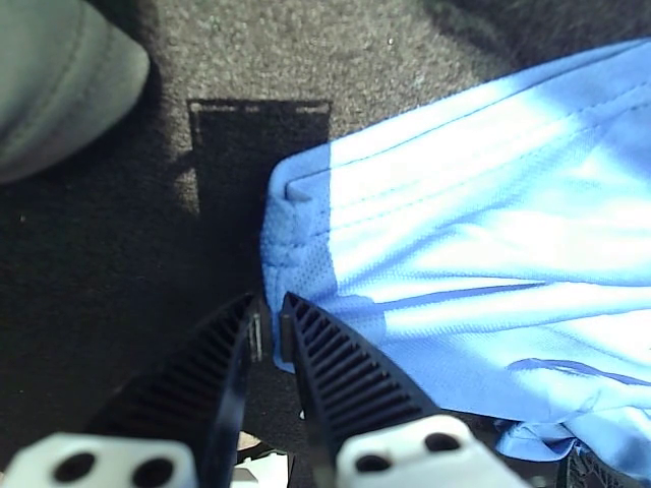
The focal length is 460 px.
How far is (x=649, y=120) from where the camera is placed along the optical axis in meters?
0.139

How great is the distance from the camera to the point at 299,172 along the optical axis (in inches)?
5.59

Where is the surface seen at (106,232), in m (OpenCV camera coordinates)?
(-0.072, -0.002, 0.160)

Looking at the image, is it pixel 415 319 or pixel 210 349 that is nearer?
pixel 210 349

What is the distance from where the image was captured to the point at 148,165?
0.144m

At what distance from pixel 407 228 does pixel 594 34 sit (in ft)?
0.253

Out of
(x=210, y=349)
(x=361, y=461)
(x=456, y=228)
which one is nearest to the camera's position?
(x=361, y=461)

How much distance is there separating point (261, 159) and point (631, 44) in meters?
0.113

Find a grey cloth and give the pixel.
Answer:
(56, 76)

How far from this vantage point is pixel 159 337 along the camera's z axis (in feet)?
0.635

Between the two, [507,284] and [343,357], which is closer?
[343,357]

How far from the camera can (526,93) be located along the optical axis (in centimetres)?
13.7

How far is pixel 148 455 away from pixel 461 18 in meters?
0.128

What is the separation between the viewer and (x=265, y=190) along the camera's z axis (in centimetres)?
14.7

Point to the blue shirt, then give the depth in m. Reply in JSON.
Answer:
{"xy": [469, 234], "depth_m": 0.158}

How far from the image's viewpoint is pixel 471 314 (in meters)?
0.171

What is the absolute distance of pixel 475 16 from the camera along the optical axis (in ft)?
0.421

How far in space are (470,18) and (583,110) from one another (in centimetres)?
4.5

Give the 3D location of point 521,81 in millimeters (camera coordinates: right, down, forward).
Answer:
(61, -46, 136)
